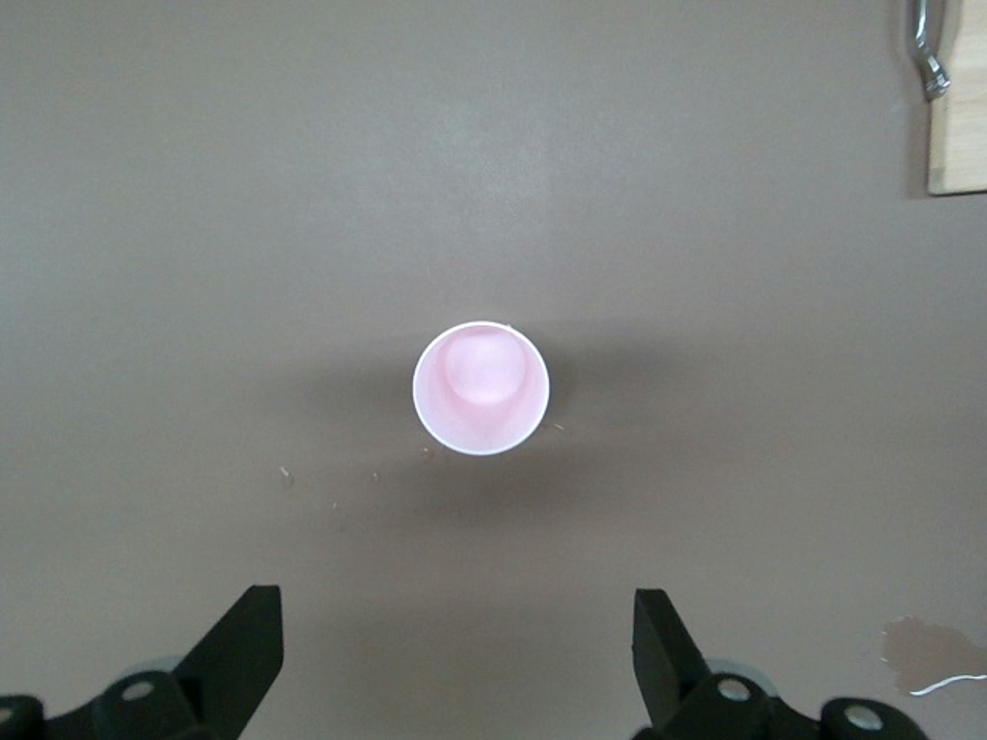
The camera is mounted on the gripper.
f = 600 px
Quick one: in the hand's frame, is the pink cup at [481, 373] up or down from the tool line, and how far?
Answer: up: 0.042 m
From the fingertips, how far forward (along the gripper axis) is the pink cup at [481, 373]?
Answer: 0.253 m
